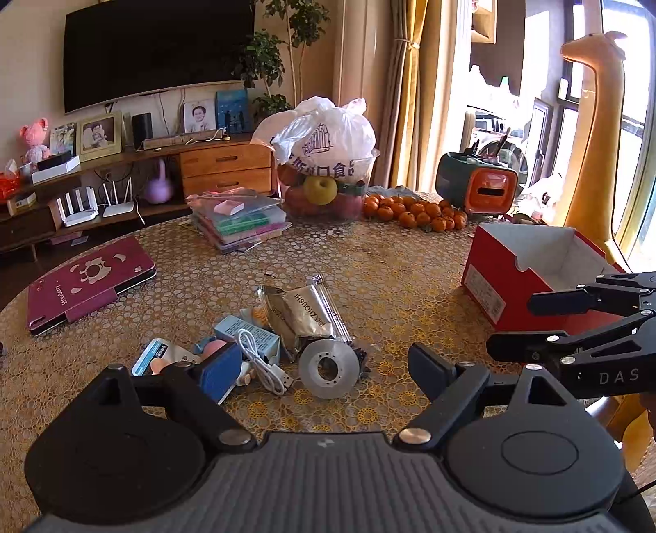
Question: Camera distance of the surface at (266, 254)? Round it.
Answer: 21in

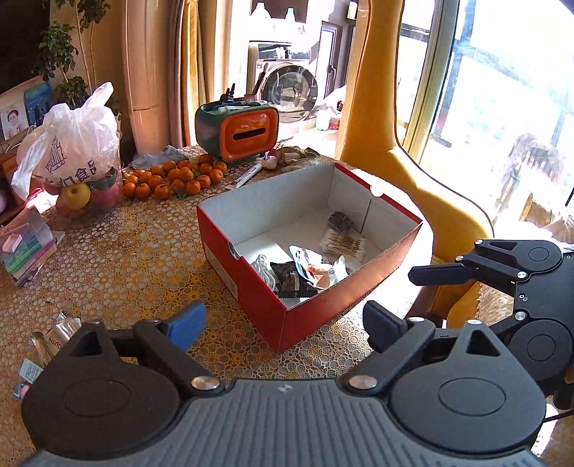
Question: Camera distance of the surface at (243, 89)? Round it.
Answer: 62in

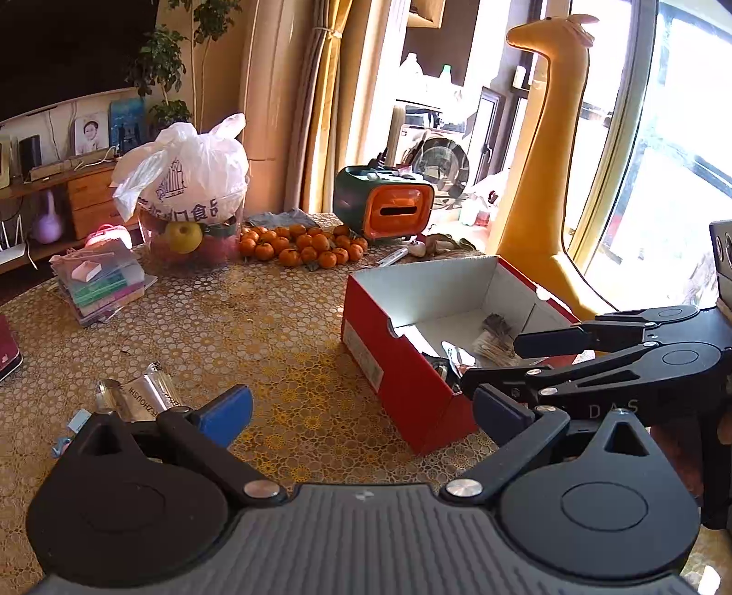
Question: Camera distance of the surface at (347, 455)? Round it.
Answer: 13in

